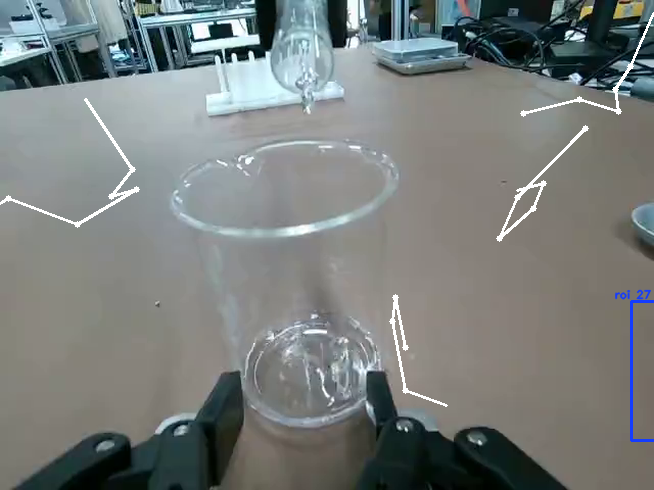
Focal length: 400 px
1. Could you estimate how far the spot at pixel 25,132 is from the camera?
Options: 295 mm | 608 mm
608 mm
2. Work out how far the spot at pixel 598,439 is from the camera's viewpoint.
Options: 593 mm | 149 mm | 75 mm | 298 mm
149 mm
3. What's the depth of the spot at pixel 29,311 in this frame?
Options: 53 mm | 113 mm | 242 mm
242 mm
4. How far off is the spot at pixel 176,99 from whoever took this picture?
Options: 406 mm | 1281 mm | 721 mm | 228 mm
721 mm
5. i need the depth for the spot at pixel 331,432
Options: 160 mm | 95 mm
160 mm
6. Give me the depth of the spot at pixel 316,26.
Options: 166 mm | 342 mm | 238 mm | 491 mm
238 mm
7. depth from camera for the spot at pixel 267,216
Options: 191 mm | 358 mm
191 mm
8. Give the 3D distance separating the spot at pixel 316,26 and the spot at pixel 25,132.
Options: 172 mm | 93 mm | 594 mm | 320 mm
594 mm
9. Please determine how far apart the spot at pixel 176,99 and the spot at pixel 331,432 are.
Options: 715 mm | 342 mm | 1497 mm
715 mm
